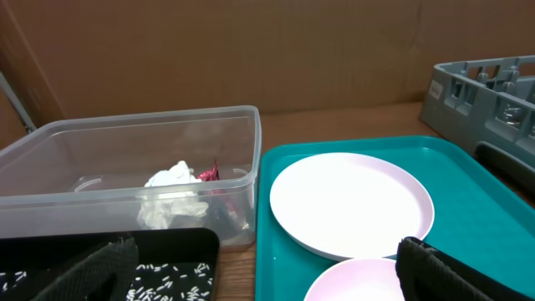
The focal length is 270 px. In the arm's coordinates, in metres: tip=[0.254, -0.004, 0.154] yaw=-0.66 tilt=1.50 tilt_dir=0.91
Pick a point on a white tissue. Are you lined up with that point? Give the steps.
White tissue: at (164, 206)
Where the gripper would land if it went straight down: below the image
Error right in the image ~ -0.102 m
Error up in the image ~ 0.128 m
Image right, in the arm's axes = (cos(yaw), sin(yaw)) = (cos(-0.66), sin(-0.66)) = (0.790, -0.613)
Image up, in the arm's axes = (-sin(yaw), cos(yaw)) = (0.613, 0.790)
Move = error right * image right + error up * image up = -0.102 * (0.790, -0.613) + 0.128 * (0.613, 0.790) = (-0.002, 0.164) m
New position = tip + move = (0.254, -0.004) + (-0.002, 0.164) = (0.252, 0.160) m
Distance to move = sqrt((-0.002)**2 + 0.164**2) = 0.164 m
Lined up (within 0.02 m)? 0.164 >= 0.02, so no
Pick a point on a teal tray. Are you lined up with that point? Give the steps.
Teal tray: at (481, 233)
Where the gripper would land if it went straight down: below the image
Error right in the image ~ 0.221 m
Error up in the image ~ 0.140 m
Image right, in the arm's axes = (cos(yaw), sin(yaw)) = (cos(-0.66), sin(-0.66)) = (0.790, -0.613)
Image up, in the arm's axes = (-sin(yaw), cos(yaw)) = (0.613, 0.790)
Move = error right * image right + error up * image up = 0.221 * (0.790, -0.613) + 0.140 * (0.613, 0.790) = (0.260, -0.025) m
New position = tip + move = (0.254, -0.004) + (0.260, -0.025) = (0.514, -0.029) m
Distance to move = sqrt(0.260**2 + (-0.025)**2) = 0.261 m
Lined up (within 0.02 m)? 0.261 >= 0.02, so no
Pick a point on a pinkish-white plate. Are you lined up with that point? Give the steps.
Pinkish-white plate: at (352, 204)
Where the gripper would land if it went straight down: below the image
Error right in the image ~ 0.096 m
Error up in the image ~ 0.193 m
Image right, in the arm's axes = (cos(yaw), sin(yaw)) = (cos(-0.66), sin(-0.66)) = (0.790, -0.613)
Image up, in the arm's axes = (-sin(yaw), cos(yaw)) = (0.613, 0.790)
Move = error right * image right + error up * image up = 0.096 * (0.790, -0.613) + 0.193 * (0.613, 0.790) = (0.194, 0.094) m
New position = tip + move = (0.254, -0.004) + (0.194, 0.094) = (0.448, 0.090) m
Distance to move = sqrt(0.194**2 + 0.094**2) = 0.216 m
Lined up (within 0.02 m)? 0.216 >= 0.02, so no
